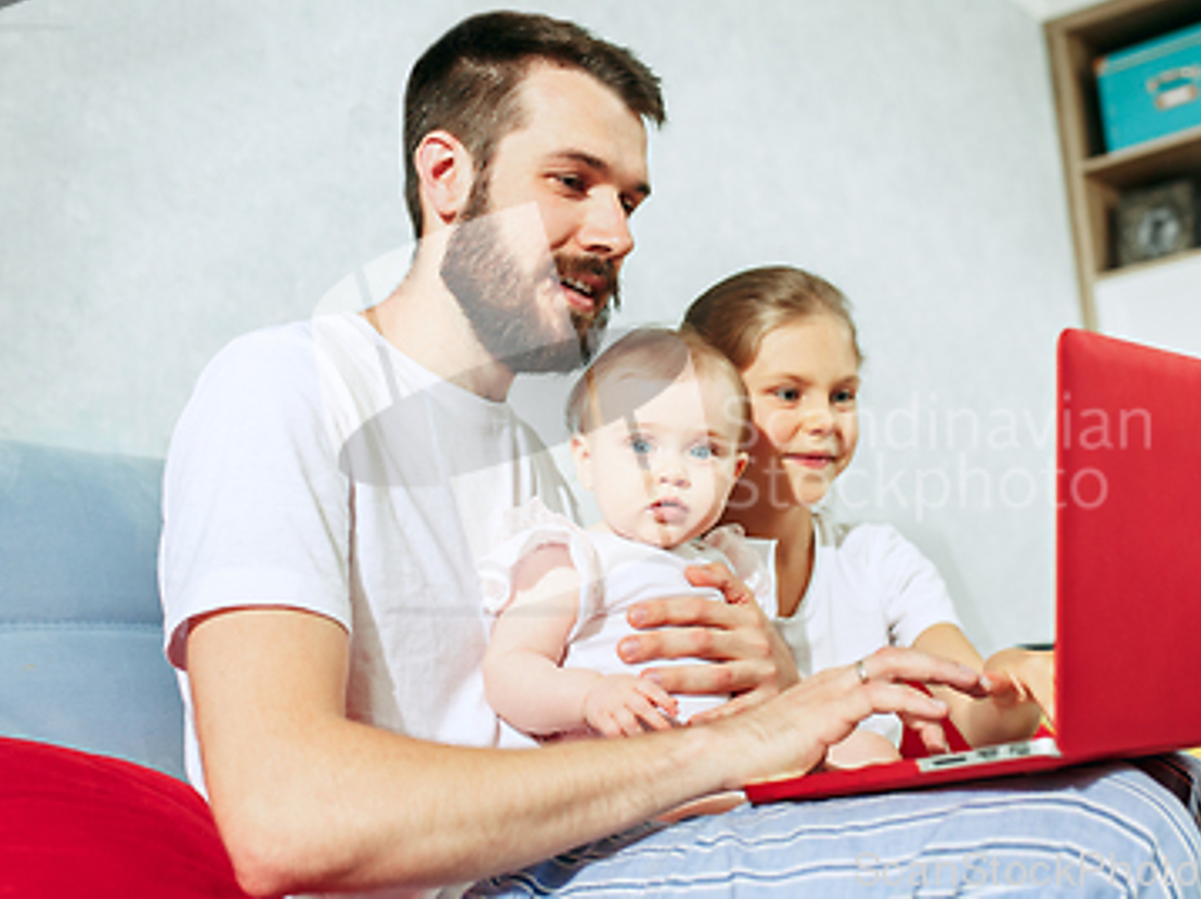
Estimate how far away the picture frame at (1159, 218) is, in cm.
327.8
